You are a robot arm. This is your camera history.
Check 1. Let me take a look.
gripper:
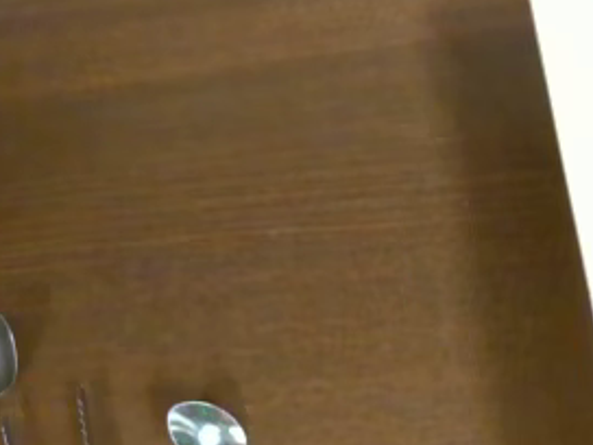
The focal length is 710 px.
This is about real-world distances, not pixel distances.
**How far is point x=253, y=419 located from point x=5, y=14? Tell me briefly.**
Around 28.9 cm, point to point.

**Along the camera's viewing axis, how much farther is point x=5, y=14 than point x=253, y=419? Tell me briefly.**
10.4 cm more distance.

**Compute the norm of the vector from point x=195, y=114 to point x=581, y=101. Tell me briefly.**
19.3 cm

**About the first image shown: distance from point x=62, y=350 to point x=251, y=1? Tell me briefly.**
Straight line: 22.0 cm.

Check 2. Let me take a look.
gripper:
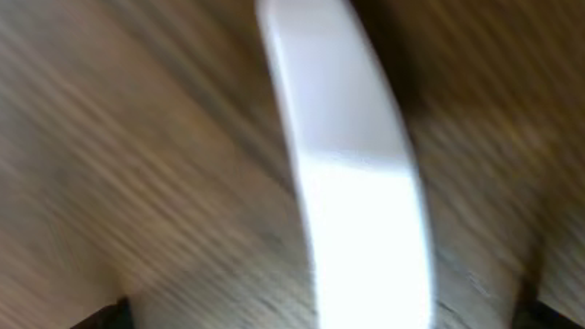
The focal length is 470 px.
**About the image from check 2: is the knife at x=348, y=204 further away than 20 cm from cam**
No

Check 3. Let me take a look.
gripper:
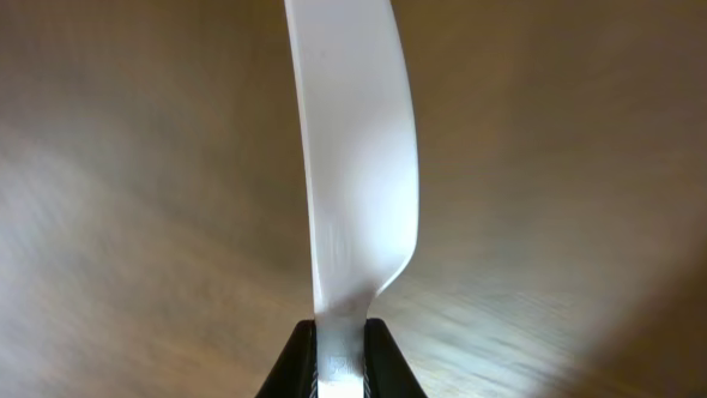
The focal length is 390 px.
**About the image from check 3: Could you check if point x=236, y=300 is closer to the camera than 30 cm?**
Yes

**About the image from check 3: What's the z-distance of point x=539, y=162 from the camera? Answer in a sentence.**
It's 13.3 cm away.

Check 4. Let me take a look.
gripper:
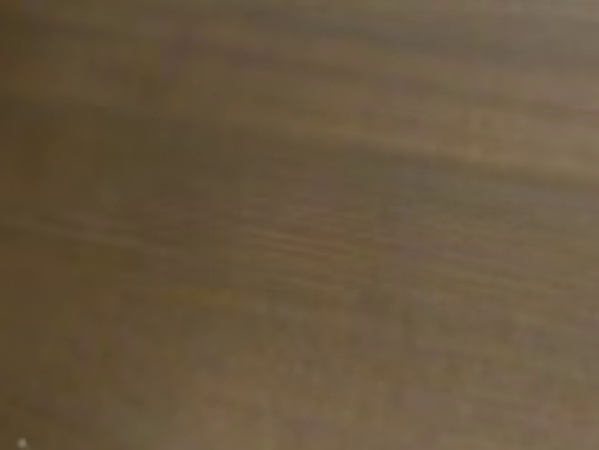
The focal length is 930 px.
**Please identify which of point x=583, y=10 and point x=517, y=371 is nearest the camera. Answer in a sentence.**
Point x=517, y=371 sits closer.

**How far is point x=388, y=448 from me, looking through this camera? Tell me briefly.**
Estimated at 53.9 cm.

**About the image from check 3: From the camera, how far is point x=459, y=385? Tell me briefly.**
Somewhere near 16.9 cm.

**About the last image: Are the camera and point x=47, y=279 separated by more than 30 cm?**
Yes

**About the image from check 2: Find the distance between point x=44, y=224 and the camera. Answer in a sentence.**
It's about 9.1 cm away.

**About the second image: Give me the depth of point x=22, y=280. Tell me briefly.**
Approximately 9.6 cm.

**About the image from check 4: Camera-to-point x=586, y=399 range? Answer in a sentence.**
It's 53.0 cm away.

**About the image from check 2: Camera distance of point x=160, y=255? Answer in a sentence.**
Point x=160, y=255 sits about 9.1 cm away.

